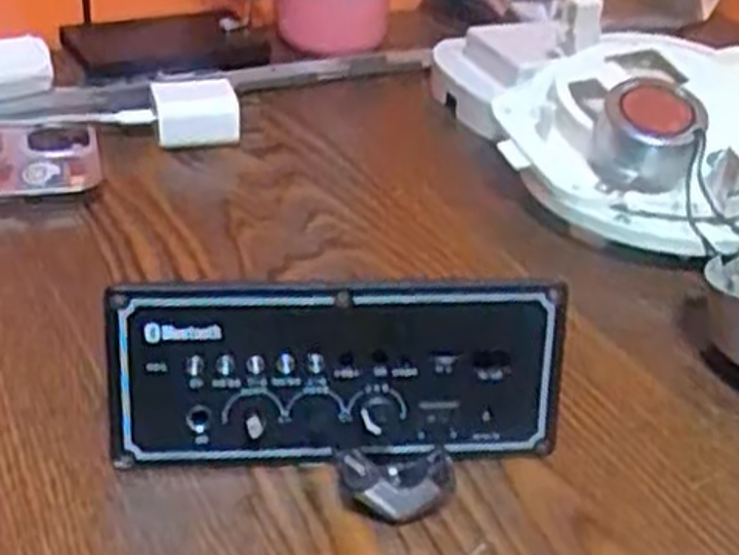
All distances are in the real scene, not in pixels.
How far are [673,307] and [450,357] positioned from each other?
0.15m

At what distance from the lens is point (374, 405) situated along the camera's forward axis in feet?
1.16

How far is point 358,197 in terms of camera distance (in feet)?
1.66

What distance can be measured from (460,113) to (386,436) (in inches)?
10.39

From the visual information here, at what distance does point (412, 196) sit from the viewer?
521 millimetres

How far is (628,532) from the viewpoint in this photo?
1.137ft

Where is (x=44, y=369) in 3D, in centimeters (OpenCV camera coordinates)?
(-12.1, 3.4, 39.5)

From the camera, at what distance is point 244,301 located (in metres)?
0.34

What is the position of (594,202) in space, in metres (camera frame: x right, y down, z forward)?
(0.101, -0.034, 0.475)

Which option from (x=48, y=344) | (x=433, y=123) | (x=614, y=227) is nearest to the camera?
(x=48, y=344)

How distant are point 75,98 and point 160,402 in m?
0.27

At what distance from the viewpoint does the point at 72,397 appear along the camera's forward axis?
15.08 inches

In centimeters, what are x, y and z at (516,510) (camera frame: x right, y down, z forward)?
(4.9, 7.7, 35.0)

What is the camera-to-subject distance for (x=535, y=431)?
1.192 feet

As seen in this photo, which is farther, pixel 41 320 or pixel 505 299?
pixel 41 320

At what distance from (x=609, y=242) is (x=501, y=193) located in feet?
0.25

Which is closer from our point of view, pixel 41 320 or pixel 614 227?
pixel 41 320

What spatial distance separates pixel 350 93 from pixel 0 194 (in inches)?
8.17

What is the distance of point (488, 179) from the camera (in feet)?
1.79

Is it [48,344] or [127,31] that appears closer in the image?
[48,344]

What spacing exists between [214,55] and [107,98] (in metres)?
0.09

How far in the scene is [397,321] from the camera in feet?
1.13

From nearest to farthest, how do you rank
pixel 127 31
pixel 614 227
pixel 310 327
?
pixel 310 327, pixel 614 227, pixel 127 31
